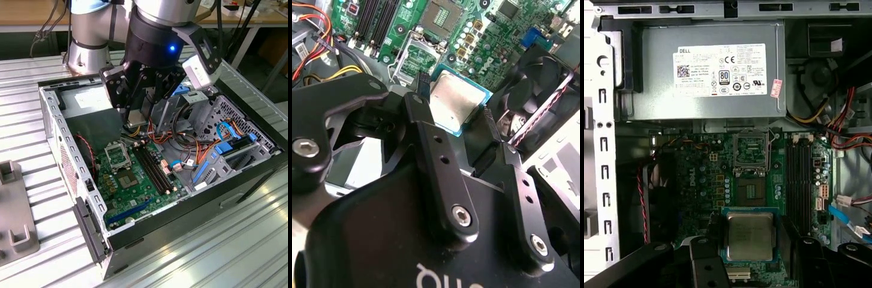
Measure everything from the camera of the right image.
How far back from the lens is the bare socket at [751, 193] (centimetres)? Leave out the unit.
34.2
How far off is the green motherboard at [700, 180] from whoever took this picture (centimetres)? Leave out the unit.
34.1
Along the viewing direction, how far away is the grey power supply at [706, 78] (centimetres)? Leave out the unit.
20.2
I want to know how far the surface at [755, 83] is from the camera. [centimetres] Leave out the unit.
20.0
